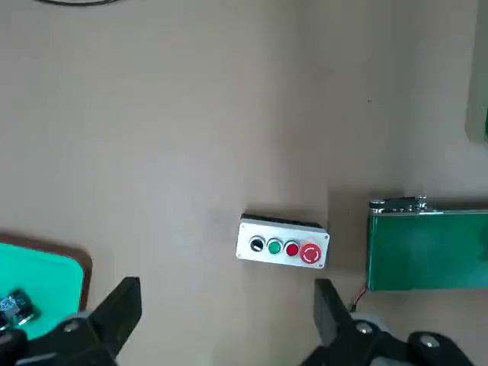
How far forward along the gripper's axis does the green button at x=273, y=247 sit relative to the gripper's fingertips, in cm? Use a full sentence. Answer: The remaining forward travel before the fingers are even with the green button at x=273, y=247 is 38.2 centimeters.
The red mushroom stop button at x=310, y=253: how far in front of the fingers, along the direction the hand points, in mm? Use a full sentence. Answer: The axial distance from the jaws to the red mushroom stop button at x=310, y=253 is 374 millimeters.
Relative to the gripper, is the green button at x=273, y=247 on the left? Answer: no
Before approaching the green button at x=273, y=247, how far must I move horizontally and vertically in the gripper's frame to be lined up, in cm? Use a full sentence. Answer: Aligning the claw with the green button at x=273, y=247 in the gripper's frame takes 5.4 centimeters right and 11.0 centimeters down.
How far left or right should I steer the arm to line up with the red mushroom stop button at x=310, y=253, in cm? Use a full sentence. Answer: Lining my fingers up with the red mushroom stop button at x=310, y=253 takes a sideways move of 12.1 centimeters right.
